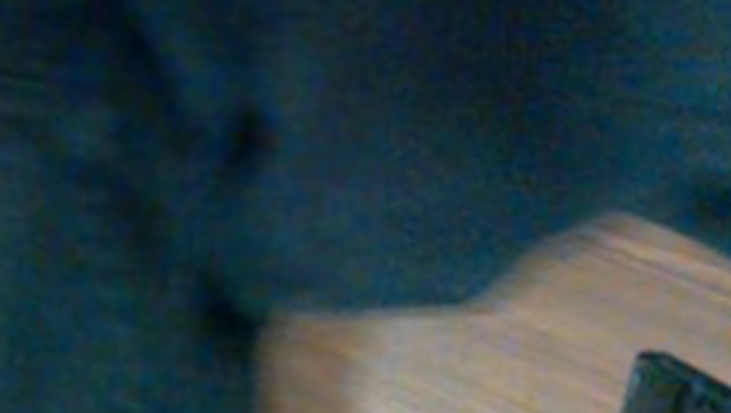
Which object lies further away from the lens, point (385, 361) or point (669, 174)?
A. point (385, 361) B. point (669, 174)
A
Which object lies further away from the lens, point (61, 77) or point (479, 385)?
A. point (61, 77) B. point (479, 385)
B
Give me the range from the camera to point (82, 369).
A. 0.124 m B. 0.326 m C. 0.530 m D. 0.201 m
D
